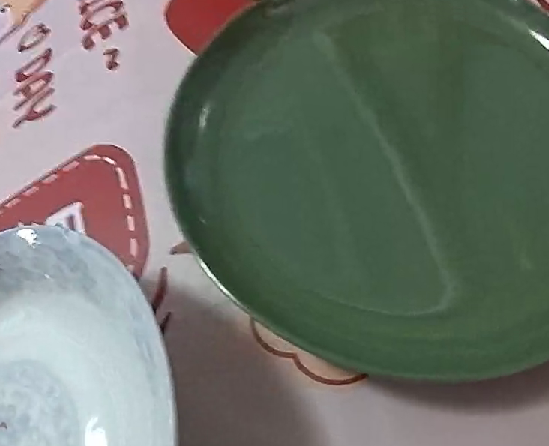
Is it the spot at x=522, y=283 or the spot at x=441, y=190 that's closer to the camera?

spot at x=522, y=283

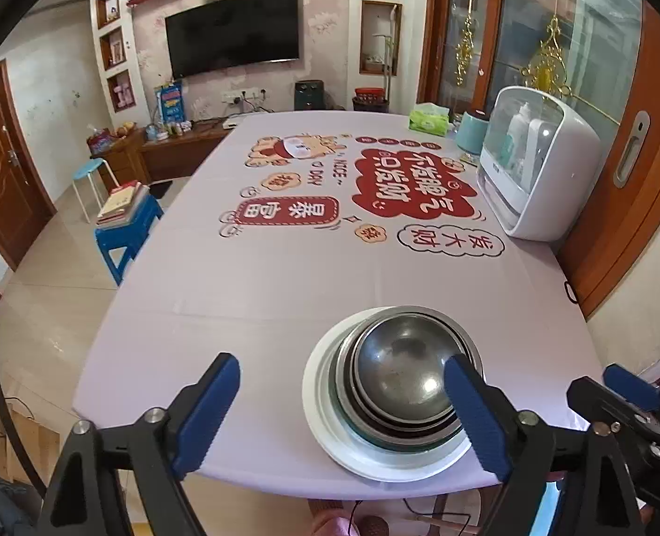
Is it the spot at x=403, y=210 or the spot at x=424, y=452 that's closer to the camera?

spot at x=424, y=452

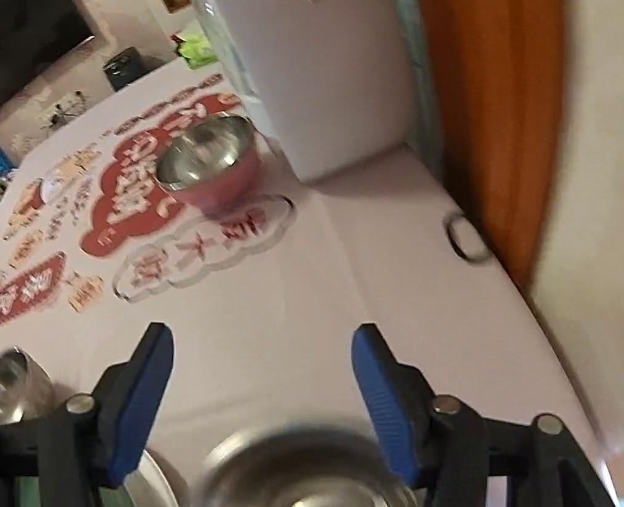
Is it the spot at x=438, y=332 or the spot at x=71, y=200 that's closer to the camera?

spot at x=438, y=332

